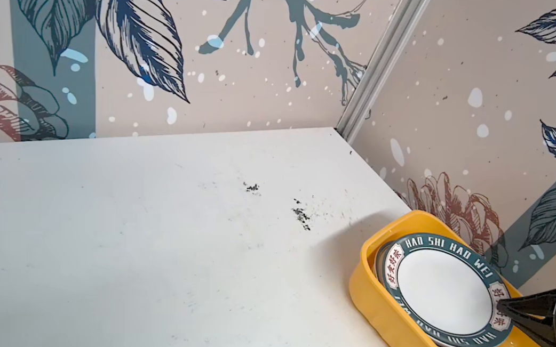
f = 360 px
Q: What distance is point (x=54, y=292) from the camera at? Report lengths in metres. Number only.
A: 0.364
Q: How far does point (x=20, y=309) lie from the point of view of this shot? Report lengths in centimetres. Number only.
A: 34.2
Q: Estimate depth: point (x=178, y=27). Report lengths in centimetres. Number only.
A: 54.7
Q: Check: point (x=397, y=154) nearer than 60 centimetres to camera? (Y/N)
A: N
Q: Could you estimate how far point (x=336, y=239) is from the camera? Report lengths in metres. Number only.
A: 0.578
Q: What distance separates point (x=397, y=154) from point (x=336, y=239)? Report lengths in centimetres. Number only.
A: 34.2
